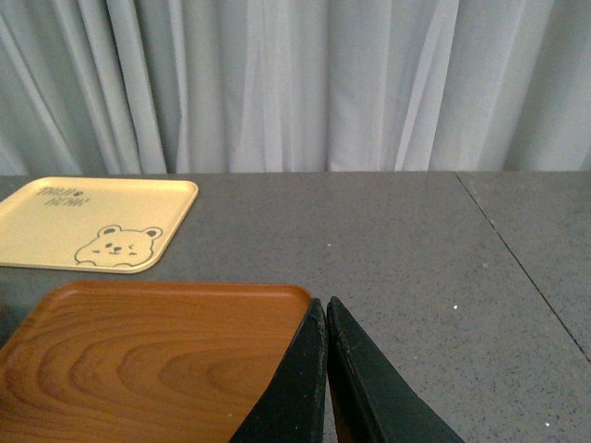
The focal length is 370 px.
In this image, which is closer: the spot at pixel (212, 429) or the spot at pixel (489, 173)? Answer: spot at pixel (212, 429)
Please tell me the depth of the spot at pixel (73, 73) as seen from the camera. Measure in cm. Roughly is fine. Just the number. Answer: 59
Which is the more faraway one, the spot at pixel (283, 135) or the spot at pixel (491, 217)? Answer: spot at pixel (283, 135)
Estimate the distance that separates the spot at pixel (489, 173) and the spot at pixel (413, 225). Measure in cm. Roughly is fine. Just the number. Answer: 24
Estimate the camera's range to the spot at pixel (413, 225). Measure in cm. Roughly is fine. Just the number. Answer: 53
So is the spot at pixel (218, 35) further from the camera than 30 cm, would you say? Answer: yes
